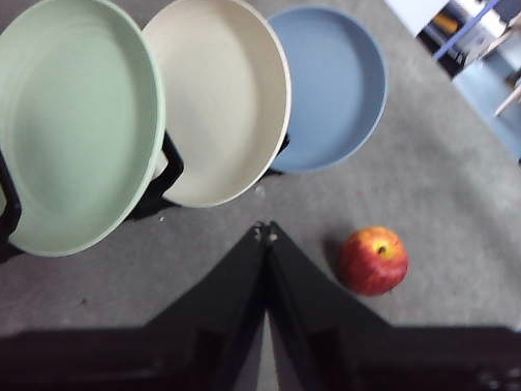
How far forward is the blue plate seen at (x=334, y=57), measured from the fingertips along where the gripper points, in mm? 420 millimetres.
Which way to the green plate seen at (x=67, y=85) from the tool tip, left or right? Left.
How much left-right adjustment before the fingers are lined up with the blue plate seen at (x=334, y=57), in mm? 79 millimetres right.
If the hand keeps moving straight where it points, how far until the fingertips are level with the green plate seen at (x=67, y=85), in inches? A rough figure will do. 10 inches.
